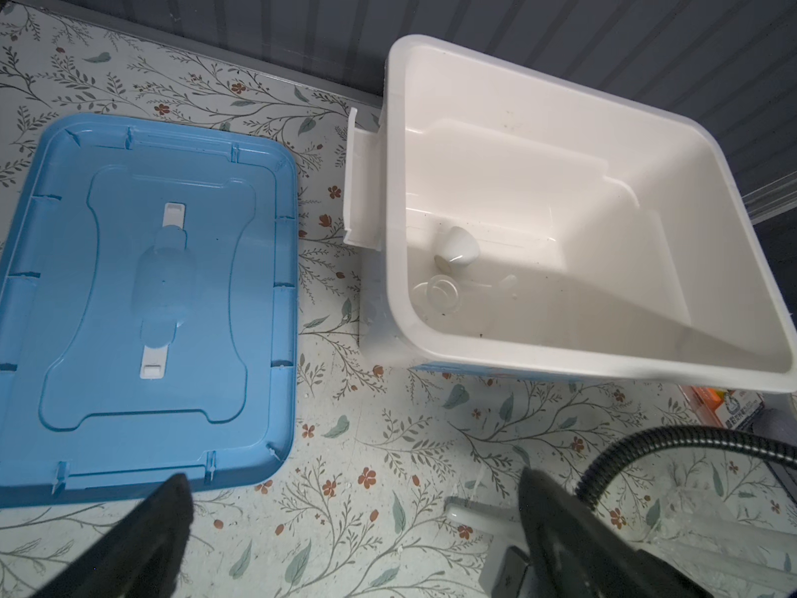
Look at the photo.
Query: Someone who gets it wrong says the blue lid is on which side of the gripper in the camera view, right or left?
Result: right
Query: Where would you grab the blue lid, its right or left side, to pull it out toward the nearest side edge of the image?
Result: left
